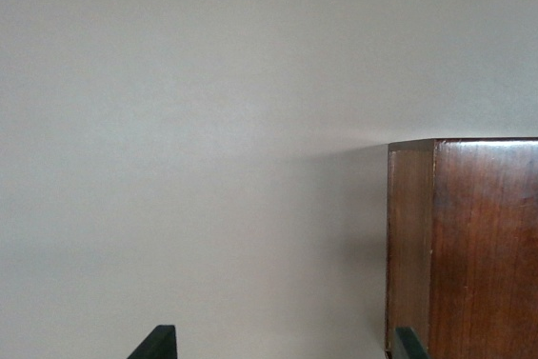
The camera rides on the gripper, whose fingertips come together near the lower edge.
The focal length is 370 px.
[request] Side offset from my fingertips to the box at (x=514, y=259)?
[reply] 22.2 cm right
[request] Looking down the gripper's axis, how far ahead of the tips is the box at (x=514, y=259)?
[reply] 21.2 cm
